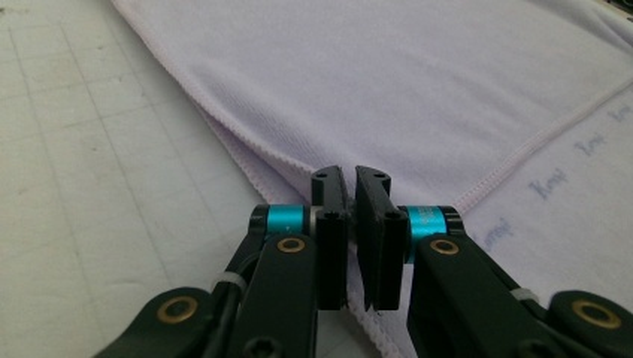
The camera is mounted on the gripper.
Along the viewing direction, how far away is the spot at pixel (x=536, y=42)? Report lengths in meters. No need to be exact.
0.25 meters

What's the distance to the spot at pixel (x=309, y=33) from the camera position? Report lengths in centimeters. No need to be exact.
19 centimeters

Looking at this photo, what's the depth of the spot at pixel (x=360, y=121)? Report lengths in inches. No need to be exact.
6 inches

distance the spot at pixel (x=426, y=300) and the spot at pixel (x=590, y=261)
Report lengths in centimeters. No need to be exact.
12 centimeters

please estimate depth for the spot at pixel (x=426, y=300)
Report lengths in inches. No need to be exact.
3 inches

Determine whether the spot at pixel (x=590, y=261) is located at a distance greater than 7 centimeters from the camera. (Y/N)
Y

